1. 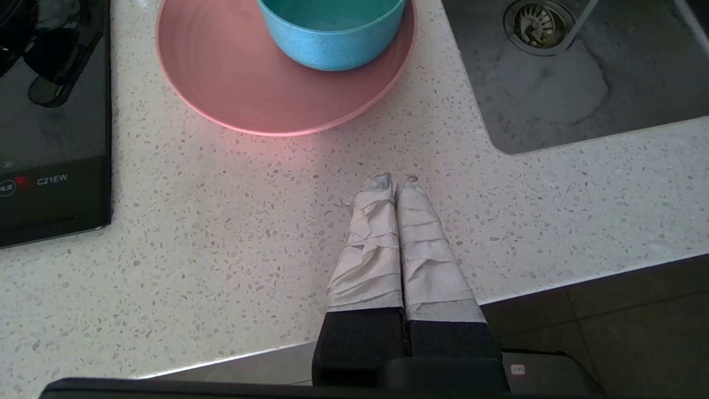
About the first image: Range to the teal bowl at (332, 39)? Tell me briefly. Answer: About 25.4 centimeters from the camera.
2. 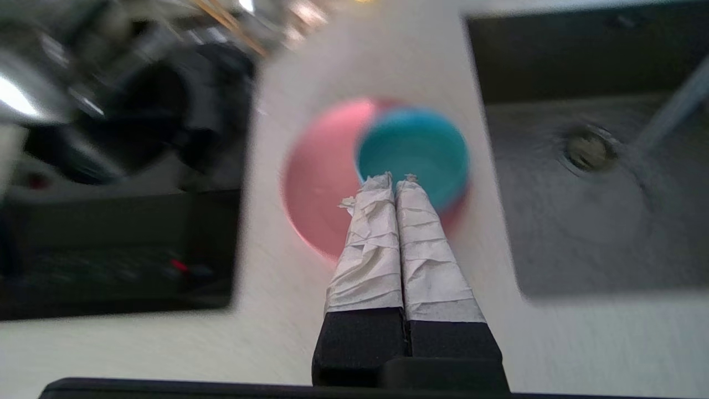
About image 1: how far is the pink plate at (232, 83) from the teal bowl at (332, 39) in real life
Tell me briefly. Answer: 9.1 centimeters or so.
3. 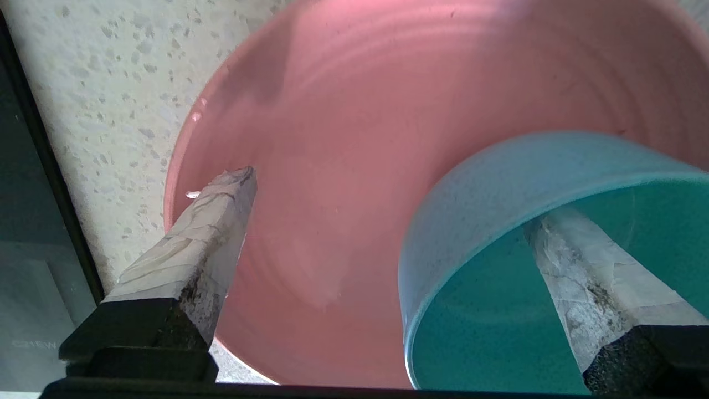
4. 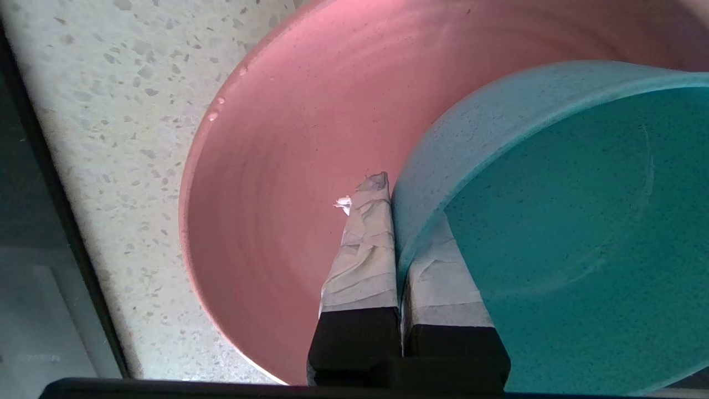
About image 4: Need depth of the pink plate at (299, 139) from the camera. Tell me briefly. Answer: Its depth is about 13.6 centimeters.
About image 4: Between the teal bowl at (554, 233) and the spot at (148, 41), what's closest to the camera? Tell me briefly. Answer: The spot at (148, 41) is closer.
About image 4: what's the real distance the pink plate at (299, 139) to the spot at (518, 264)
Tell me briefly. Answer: 12.0 centimeters or so.
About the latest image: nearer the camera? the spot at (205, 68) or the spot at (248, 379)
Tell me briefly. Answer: The spot at (205, 68) is nearer.
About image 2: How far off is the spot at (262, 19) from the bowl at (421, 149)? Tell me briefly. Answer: ~33.3 centimeters
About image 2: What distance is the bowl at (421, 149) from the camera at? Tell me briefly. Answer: Roughly 40.2 centimeters from the viewpoint.
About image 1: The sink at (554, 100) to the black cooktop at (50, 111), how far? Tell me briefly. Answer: Close to 41.4 centimeters.
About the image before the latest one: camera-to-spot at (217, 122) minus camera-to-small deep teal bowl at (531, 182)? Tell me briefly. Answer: About 2.2 centimeters.
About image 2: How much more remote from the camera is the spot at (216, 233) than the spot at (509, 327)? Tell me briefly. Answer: Something like 5.8 centimeters.
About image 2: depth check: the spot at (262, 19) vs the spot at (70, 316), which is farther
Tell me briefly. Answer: The more distant is the spot at (262, 19).
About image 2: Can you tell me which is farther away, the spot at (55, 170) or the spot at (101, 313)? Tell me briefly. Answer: The spot at (55, 170) is further.
